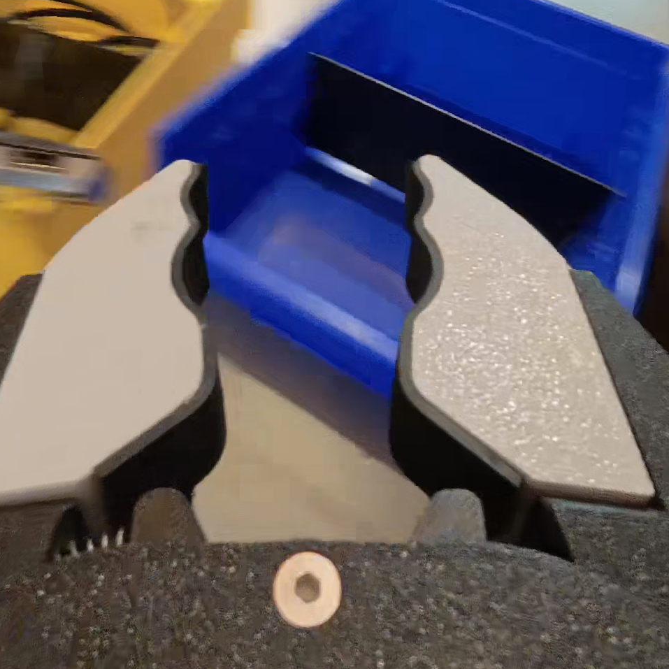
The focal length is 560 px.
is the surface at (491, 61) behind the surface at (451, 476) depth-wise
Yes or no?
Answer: Yes
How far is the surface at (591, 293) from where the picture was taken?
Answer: It's 0.090 metres away.
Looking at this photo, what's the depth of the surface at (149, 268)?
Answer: Close to 0.091 metres.
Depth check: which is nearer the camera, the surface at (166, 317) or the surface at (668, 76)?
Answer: The surface at (166, 317) is the nearer one.
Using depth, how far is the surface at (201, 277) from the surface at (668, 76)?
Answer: About 0.362 metres apart.
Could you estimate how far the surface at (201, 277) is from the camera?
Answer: About 0.109 metres.
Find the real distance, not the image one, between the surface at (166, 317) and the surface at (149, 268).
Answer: My estimate is 0.012 metres.
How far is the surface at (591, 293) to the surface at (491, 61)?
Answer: It's about 0.385 metres.
